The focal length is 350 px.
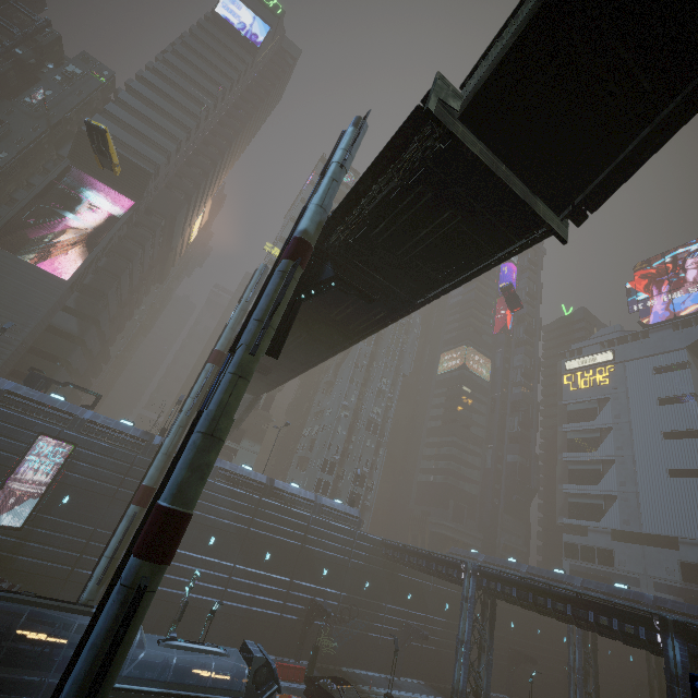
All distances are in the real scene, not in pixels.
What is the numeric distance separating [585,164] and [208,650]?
79.7ft

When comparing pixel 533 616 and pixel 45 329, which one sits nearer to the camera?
pixel 45 329

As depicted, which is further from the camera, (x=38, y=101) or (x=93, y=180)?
(x=93, y=180)

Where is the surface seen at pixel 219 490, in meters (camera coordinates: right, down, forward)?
(-12.34, 13.48, 33.31)

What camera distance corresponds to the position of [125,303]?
202 ft

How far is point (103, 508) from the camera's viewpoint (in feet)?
94.3

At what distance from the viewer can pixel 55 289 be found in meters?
40.4

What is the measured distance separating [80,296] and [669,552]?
286 ft

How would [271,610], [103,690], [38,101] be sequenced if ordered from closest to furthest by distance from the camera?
1. [103,690]
2. [271,610]
3. [38,101]

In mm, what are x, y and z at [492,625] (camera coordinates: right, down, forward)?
(11840, 22825, 28812)

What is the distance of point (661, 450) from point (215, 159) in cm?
8780

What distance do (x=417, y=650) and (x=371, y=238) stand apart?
4634 centimetres

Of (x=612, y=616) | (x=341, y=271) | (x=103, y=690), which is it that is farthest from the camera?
(x=612, y=616)

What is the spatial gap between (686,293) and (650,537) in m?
42.9

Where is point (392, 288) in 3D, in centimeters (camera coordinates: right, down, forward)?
(182, -255, 1471)

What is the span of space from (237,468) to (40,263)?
51.3 meters

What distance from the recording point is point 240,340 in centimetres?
1080

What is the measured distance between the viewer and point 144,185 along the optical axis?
4753 cm

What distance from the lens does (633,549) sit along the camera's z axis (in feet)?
174

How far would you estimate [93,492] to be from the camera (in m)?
28.6

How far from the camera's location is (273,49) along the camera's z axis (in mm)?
72750

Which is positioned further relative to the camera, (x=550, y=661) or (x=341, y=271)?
(x=550, y=661)

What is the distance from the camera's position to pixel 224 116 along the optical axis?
208 ft
